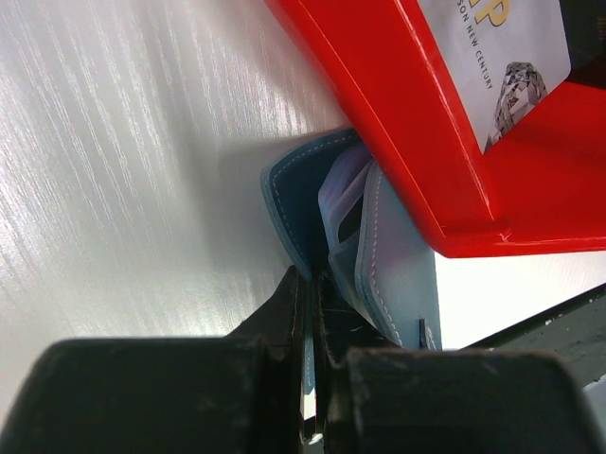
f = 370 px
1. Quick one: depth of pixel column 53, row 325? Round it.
approximately 0.12 m
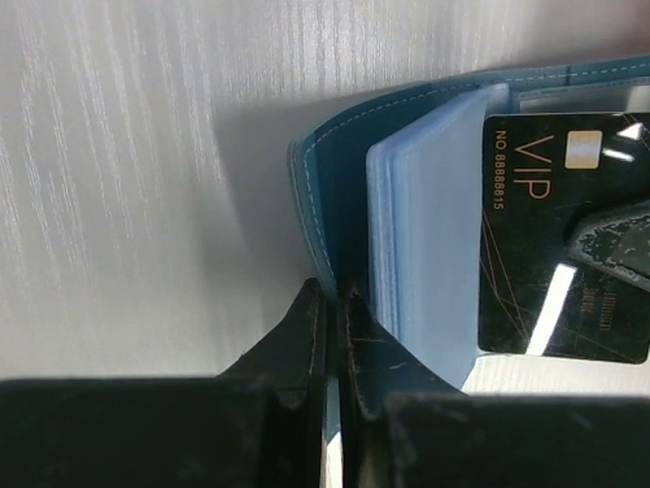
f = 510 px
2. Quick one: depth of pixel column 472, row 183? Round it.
approximately 0.14 m
